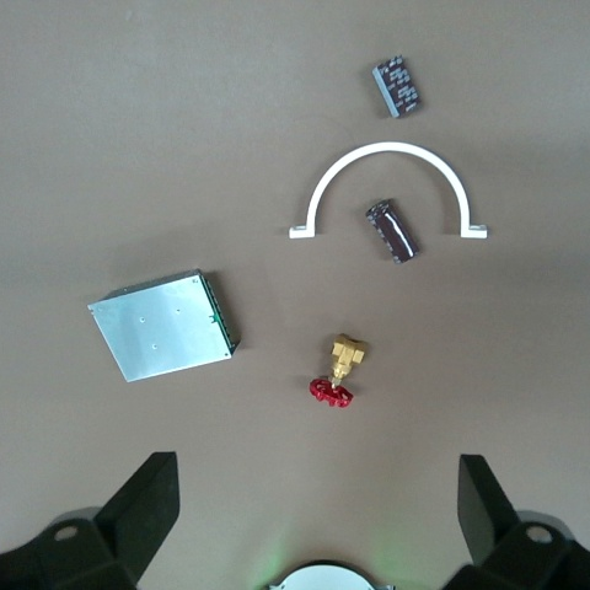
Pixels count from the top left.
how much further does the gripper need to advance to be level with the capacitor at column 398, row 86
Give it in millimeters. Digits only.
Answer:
282
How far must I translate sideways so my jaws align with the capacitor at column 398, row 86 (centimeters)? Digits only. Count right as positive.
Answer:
5.5
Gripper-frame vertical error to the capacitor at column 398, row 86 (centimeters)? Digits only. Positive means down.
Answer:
-23.0
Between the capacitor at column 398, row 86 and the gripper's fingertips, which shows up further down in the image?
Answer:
the gripper's fingertips
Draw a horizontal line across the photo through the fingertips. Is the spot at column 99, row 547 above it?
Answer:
no
